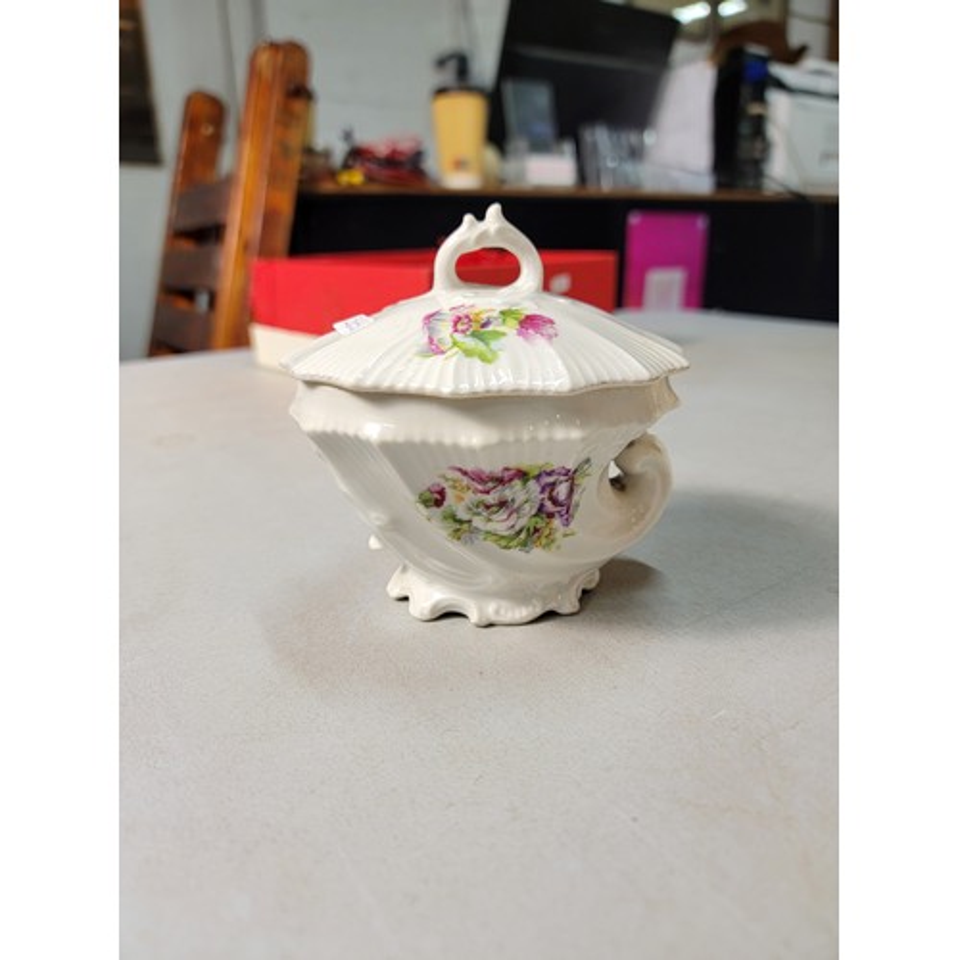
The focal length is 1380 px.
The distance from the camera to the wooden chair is 75.9 inches.
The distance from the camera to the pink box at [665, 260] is 99.8 inches.
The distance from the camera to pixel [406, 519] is 39.6 inches.
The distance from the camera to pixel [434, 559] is 40.2 inches.
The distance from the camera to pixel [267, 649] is 40.5 inches.
